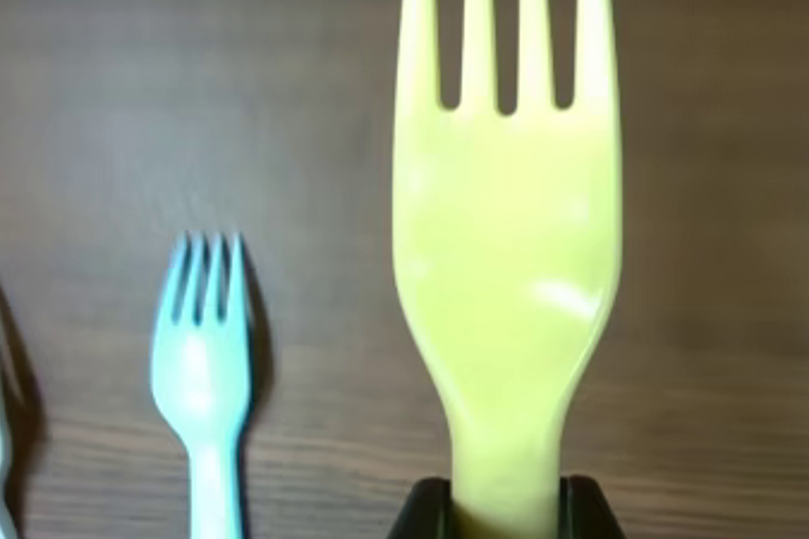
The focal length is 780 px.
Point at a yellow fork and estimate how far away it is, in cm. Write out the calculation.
Pixel: (503, 176)
Edges: (396, 264), (618, 264)
Size in pixels = 618 - 396 = 222 px
Real size ~ 2.8 cm
Depth = focal length * real size / size in pixels = 780 * 2.8 / 222 = 9.8 cm
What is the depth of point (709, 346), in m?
0.211
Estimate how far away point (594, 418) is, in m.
0.210
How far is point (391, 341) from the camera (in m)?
0.212
